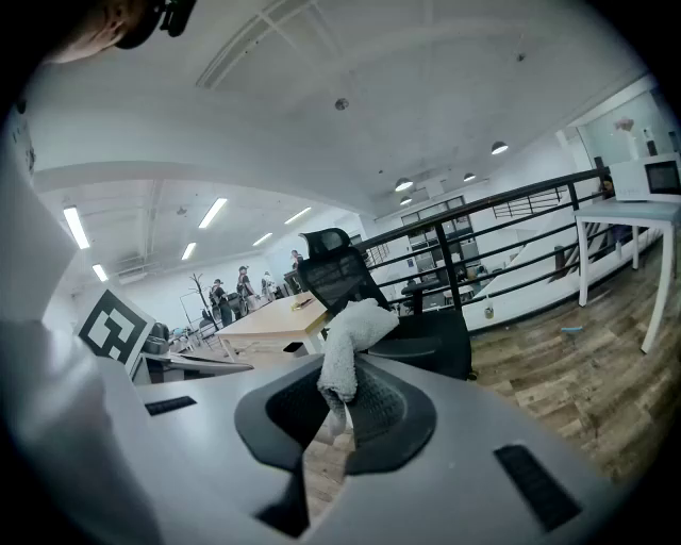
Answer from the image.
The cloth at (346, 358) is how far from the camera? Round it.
The camera sees the cloth at (346, 358) at a depth of 4 inches.
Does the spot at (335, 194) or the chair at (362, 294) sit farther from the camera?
Comparing the chair at (362, 294) and the spot at (335, 194), the more distant object is the spot at (335, 194).
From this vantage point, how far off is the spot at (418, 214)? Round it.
The depth of the spot at (418, 214) is 230 inches.
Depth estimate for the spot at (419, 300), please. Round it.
Looking through the camera, the spot at (419, 300) is about 37 inches away.
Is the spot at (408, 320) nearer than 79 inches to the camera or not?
yep
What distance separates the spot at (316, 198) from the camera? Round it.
The camera depth at the spot at (316, 198) is 110 inches.
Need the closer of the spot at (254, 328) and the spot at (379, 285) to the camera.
The nearer to the camera, of the spot at (254, 328) and the spot at (379, 285), is the spot at (254, 328).
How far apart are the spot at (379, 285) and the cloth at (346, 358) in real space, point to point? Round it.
The straight-line distance between the spot at (379, 285) and the cloth at (346, 358) is 52 inches.
